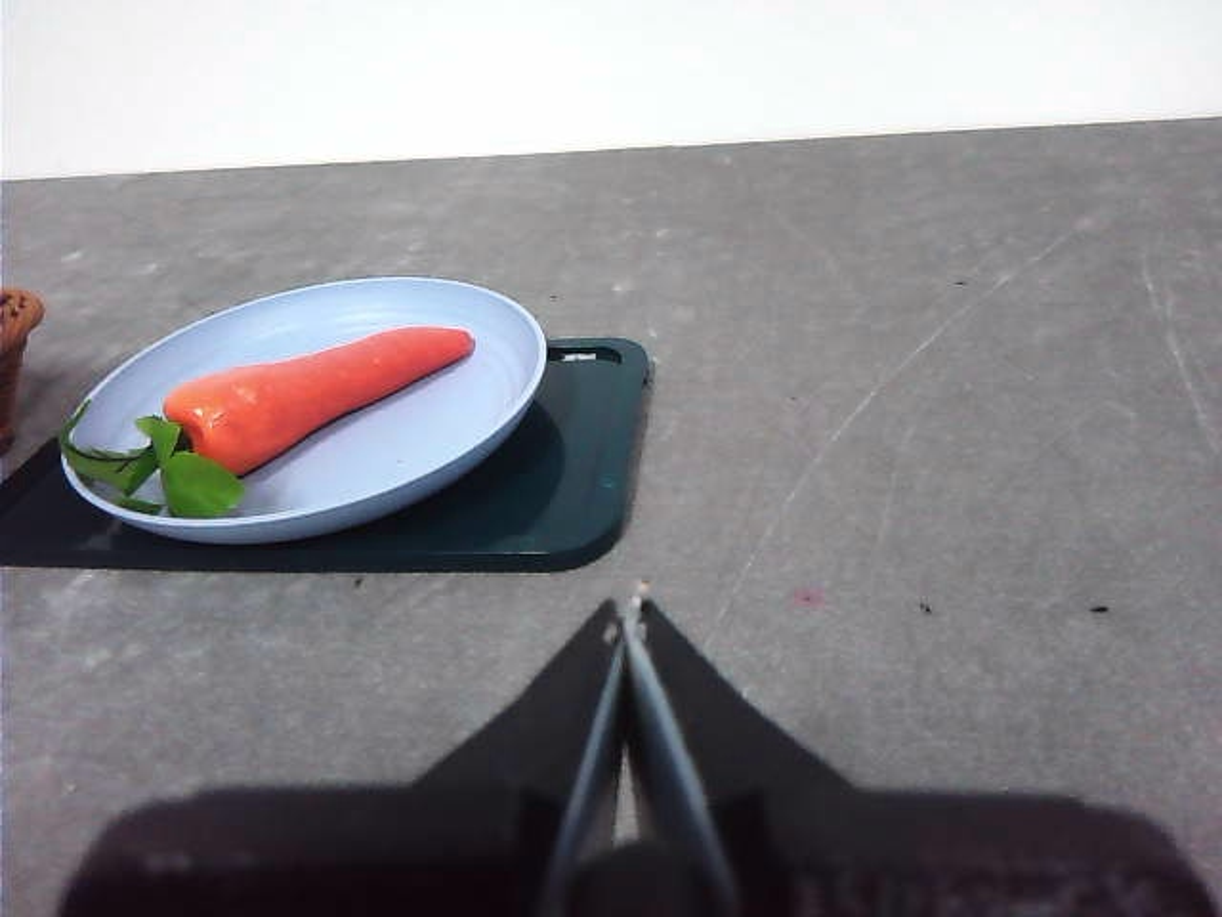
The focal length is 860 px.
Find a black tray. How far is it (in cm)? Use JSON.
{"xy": [545, 501], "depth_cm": 33.3}
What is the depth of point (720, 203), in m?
0.604
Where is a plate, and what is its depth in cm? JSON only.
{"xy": [396, 449], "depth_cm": 36.6}
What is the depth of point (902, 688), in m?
0.253
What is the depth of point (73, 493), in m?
0.365
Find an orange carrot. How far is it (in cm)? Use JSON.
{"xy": [243, 415], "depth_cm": 34.0}
